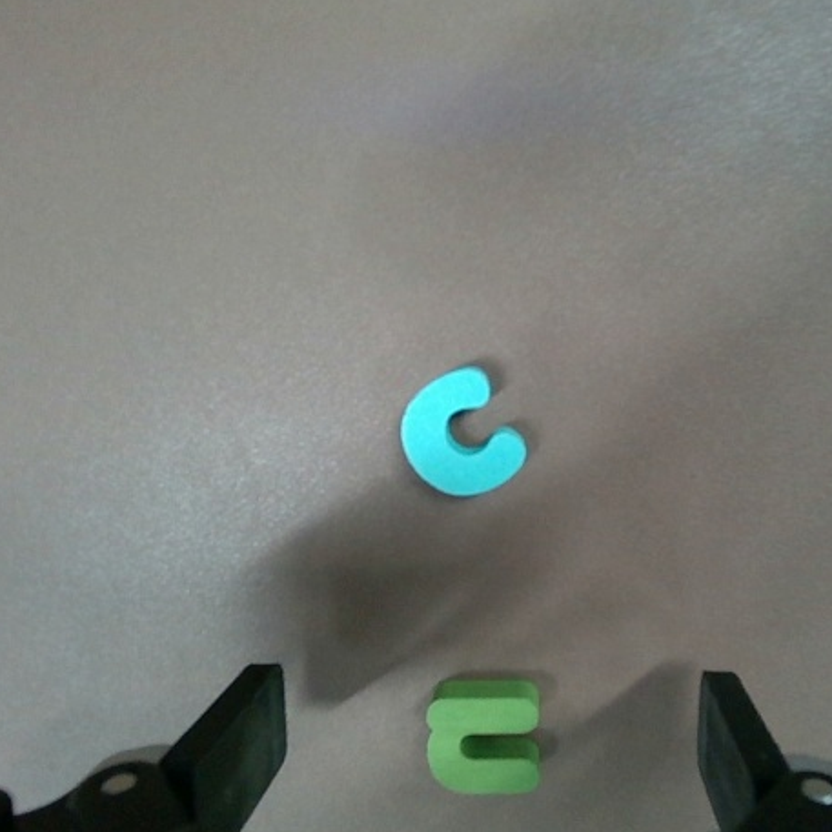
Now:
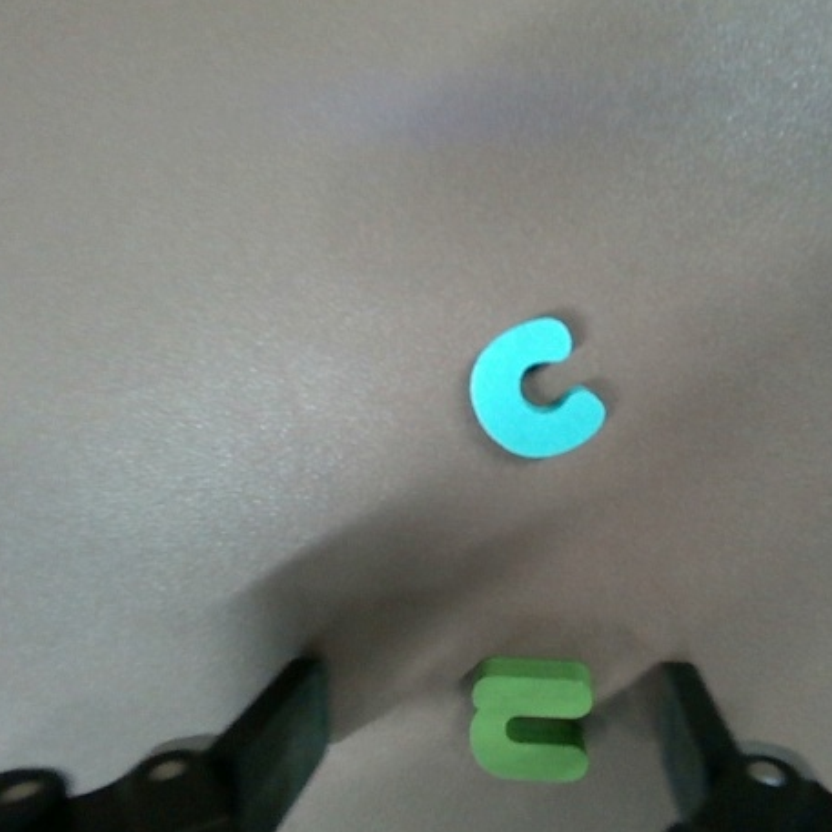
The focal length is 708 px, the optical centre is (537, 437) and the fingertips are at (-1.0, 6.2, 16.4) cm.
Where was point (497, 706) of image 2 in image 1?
[450, 726]
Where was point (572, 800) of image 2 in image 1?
[532, 810]
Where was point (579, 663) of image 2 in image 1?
[528, 681]
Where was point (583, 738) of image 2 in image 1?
[538, 752]
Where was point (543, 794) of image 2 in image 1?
[503, 806]
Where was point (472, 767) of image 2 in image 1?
[433, 782]
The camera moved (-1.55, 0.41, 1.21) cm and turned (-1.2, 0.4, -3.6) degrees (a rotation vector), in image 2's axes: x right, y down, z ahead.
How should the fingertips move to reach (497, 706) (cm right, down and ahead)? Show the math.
Same point in image 1: (450, 726)
Lens distortion: small
Without the rotation = (450, 726) rotated by (1.2, -0.4, 3.6) degrees = (428, 703)
Parallax in x = 428 - 497 = -69 px
Pixels from centre = 428 - 537 = -109 px
Depth = (focal length * move right - pixels from centre * move ahead) / parallax = (708 * (-1.55) - (-109) * 1.21) / (-69) = (-1097.4 - (-131.89)) / (-69) = -965.51 / (-69) = 14.0 cm
Right of the camera = (x - centre x) * depth / focal length = (497 - 537) * 14.0 / 708 = -0.8 cm
Down from the camera = (y - centre y) * depth / focal length = (706 - 437) * 14.0 / 708 = 5.3 cm
Offset = (right, down, depth) - fingertips = (-0.8, 5.3, 14.0) - (-1.0, 6.2, 16.4) = (0.2, -0.9, -2.4) cm
Between the fingers? maybe
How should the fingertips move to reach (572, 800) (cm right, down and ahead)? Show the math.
Same point in image 1: (532, 810)
Lens distortion: small
Without the rotation = (532, 810) rotated by (1.2, -0.4, 3.6) degrees = (504, 790)
Parallax in x = 504 - 572 = -68 px
Pixels from centre = 504 - 537 = -33 px
Depth = (focal length * move right - pixels from centre * move ahead) / parallax = (708 * (-1.55) - (-33) * 1.21) / (-68) = (-1097.4 - (-39.93)) / (-68) = -1057.47 / (-68) = 15.6 cm
Right of the camera = (x - centre x) * depth / focal length = (572 - 537) * 15.6 / 708 = 0.8 cm
Down from the camera = (y - centre y) * depth / focal length = (800 - 437) * 15.6 / 708 = 8.0 cm
Offset = (right, down, depth) - fingertips = (0.8, 8.0, 15.6) - (-1.0, 6.2, 16.4) = (1.8, 1.8, -0.8) cm
Between the fingers? maybe
